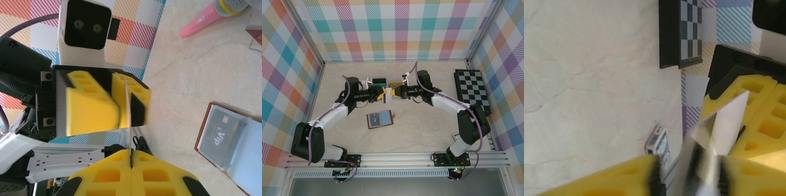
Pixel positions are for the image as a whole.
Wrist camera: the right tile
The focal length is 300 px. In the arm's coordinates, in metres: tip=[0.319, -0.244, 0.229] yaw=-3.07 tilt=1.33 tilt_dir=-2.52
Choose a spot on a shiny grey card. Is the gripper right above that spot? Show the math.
Shiny grey card: at (715, 136)
Where the gripper would land: (689, 170)
Offset right in the image ≈ 0.010 m
Offset up in the image ≈ 0.009 m
Image right, in the arm's axes = (cos(yaw), sin(yaw)) = (cos(-3.07), sin(-3.07)) = (-0.997, -0.072)
Image up, in the arm's axes = (-sin(yaw), cos(yaw)) = (0.072, -0.997)
Move = offset right · image right + offset up · image up = 0.010 · (-0.997, -0.072) + 0.009 · (0.072, -0.997) = (-0.009, -0.010) m
New position = tip + move = (0.319, -0.244) + (-0.009, -0.010) = (0.310, -0.254) m
Distance to move = √((-0.009)² + (-0.010)²) = 0.013 m
Lined up (within 0.02 m)? 0.013 < 0.02, so yes
